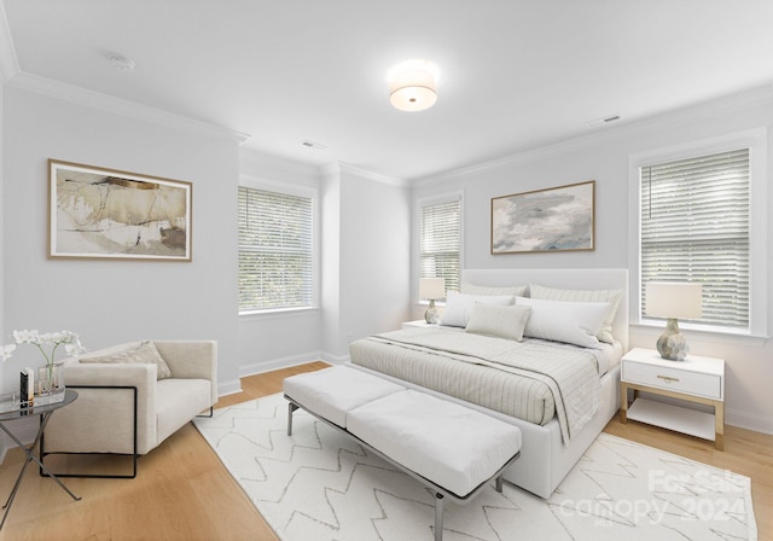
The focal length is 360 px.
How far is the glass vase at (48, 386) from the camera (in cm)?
204.9
